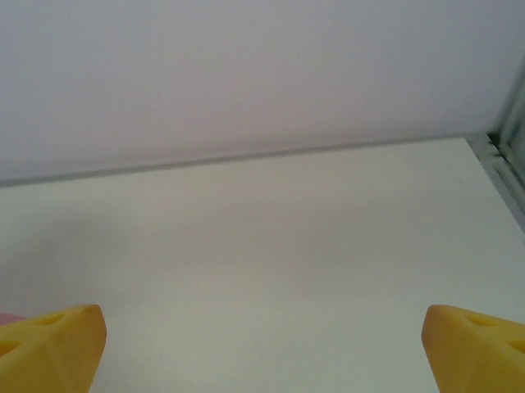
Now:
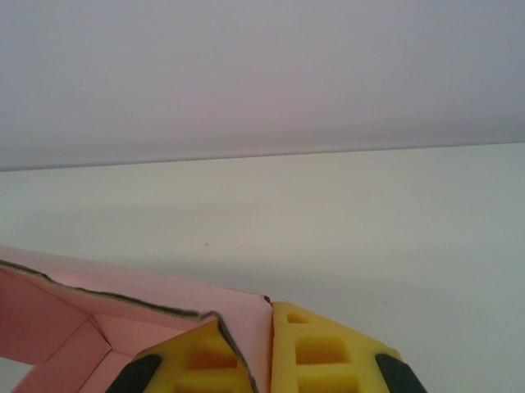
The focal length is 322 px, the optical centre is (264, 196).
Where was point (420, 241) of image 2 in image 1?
[266, 241]
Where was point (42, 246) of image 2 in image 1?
[31, 259]
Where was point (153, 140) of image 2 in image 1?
[99, 156]
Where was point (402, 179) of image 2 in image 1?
[272, 189]
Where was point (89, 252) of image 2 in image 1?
[65, 261]
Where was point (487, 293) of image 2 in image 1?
[289, 275]
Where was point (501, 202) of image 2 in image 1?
[324, 208]
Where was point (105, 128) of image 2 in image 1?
[58, 150]
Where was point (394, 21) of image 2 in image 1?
[259, 71]
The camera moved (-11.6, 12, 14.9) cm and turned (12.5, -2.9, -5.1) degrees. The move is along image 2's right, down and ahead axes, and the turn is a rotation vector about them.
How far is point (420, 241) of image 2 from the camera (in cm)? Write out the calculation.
Match in image 1: (266, 241)
Lens distortion: small
Without the rotation = (266, 241) rotated by (-12.5, 2.9, 5.1) degrees = (275, 317)
Disparity in x = 275 - 420 = -145 px
Pixels from centre = 275 - 264 = 11 px
Depth = (focal length · move right - pixels from centre · move ahead) / disparity = (322 · (-11.6) - 11 · 14.9) / (-145) = (-3735.2 - 163.9) / (-145) = -3899.1 / (-145) = 26.9 cm
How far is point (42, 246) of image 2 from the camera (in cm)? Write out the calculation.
Match in image 1: (31, 259)
Lens distortion: small
Without the rotation = (31, 259) rotated by (-12.5, 2.9, 5.1) degrees = (34, 311)
Disparity in y = 311 - 246 = 65 px
Pixels from centre = 311 - 196 = 115 px
Depth = (focal length · move down - pixels from centre · move ahead) / disparity = (322 · 12 - 115 · 14.9) / 65 = (3864 - 1713.5) / 65 = 2150.5 / 65 = 33.1 cm
